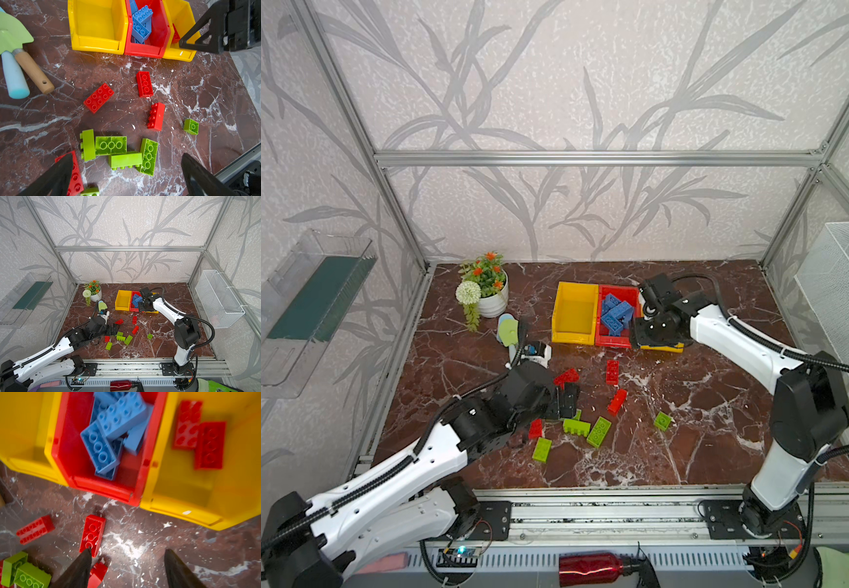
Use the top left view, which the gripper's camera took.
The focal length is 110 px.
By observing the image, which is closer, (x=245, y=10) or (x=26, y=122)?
(x=245, y=10)

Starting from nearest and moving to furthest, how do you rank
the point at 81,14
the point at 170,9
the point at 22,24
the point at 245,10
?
the point at 245,10 → the point at 22,24 → the point at 81,14 → the point at 170,9

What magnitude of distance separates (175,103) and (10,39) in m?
0.405

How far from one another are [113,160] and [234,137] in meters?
0.440

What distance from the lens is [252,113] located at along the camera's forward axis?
481 millimetres

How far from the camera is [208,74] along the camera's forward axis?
441mm

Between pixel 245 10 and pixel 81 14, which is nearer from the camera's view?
pixel 245 10

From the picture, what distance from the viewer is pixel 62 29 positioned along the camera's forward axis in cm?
26.7

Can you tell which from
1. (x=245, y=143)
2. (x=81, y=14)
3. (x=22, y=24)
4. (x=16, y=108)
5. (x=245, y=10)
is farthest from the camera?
(x=245, y=143)

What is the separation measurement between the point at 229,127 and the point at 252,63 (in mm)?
361

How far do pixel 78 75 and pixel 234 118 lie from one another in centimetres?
55.4

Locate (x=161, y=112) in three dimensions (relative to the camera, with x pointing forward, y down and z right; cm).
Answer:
(27.3, 3.4, 7.7)

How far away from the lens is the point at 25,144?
0.613 feet

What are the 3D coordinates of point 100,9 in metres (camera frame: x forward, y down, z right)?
(0.324, -0.246, -0.089)

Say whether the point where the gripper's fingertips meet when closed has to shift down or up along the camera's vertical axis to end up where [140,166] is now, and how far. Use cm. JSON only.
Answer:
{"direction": "down", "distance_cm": 8.3}

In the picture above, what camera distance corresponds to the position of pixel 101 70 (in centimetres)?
27.7

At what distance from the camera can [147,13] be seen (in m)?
0.319

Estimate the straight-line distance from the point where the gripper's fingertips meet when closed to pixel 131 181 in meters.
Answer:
0.184

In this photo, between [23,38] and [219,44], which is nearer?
[219,44]

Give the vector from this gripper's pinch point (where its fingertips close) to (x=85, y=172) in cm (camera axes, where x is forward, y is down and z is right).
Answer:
(11.5, 8.3, -8.3)

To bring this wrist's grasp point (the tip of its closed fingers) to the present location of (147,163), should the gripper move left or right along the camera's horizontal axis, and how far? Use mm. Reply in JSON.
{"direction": "right", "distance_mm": 41}

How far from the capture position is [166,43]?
0.307m

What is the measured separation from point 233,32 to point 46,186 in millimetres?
253

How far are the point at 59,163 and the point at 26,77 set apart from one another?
222 millimetres

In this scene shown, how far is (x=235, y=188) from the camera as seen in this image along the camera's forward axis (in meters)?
0.325

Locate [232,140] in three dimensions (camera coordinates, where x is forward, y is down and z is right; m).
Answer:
(0.391, 0.135, 0.351)

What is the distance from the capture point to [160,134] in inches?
11.49
